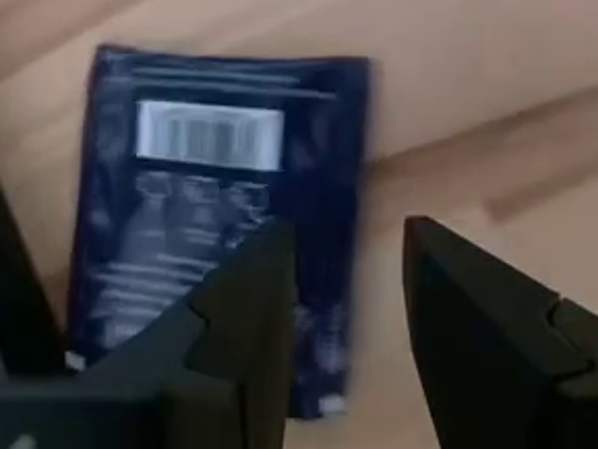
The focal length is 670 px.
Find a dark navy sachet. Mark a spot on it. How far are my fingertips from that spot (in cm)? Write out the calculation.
Where the fingertips would meet: pixel (353, 251), depth: about 11.0 cm
Dark navy sachet: pixel (224, 137), depth: about 13.7 cm
Forward = object depth - fingertip depth = 13.7 - 11.0 = 2.7 cm
Right of the fingertips: about -2.4 cm
Down from the fingertips: about -1.8 cm
Total distance = sqrt(forward^2 + right^2 + down^2) = sqrt(2.7^2 + (-2.4)^2 + (-1.8)^2) = 4.0 cm
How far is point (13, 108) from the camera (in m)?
0.157
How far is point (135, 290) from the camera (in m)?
0.144
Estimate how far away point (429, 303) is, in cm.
8.9
